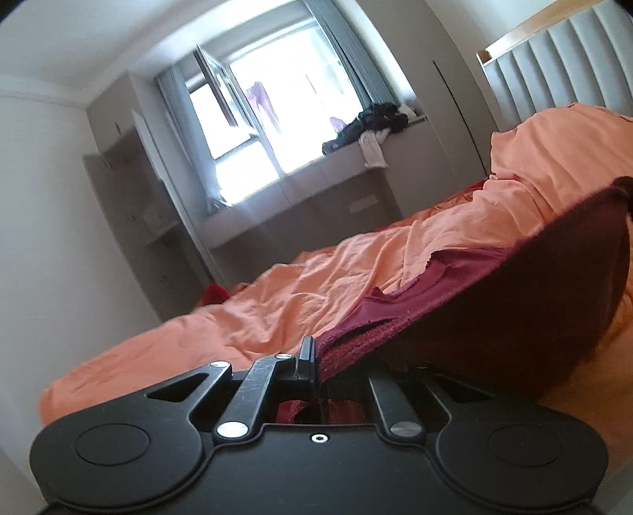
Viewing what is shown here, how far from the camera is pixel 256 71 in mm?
2405

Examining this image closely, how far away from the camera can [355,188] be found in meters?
2.449

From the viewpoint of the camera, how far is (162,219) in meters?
2.133

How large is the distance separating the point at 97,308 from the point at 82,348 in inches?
11.70

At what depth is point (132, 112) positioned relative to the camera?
61.14 inches

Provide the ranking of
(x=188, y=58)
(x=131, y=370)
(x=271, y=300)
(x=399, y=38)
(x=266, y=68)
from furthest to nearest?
(x=266, y=68) > (x=188, y=58) > (x=399, y=38) > (x=271, y=300) > (x=131, y=370)

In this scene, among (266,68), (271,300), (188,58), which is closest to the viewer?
(271,300)

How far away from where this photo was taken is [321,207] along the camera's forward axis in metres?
2.492

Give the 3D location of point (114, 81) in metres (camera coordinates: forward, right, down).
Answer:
(1.619, -1.716, -1.610)

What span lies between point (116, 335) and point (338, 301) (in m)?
1.609

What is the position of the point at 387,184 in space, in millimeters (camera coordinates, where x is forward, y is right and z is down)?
(1992, 471, -634)

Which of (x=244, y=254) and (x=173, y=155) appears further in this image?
(x=244, y=254)

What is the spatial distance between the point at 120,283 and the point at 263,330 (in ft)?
5.151

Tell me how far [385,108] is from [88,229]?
223.6 centimetres

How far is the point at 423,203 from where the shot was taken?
1974mm

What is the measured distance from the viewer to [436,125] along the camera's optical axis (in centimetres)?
179.8

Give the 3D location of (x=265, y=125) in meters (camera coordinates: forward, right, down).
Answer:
(2.530, -0.520, -1.407)

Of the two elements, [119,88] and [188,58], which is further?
[188,58]

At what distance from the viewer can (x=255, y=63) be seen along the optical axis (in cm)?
235.7

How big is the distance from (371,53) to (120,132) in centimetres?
214.9

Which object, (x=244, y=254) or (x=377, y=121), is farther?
(x=244, y=254)

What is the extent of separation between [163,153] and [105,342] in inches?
55.88

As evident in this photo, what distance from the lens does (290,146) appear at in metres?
2.621
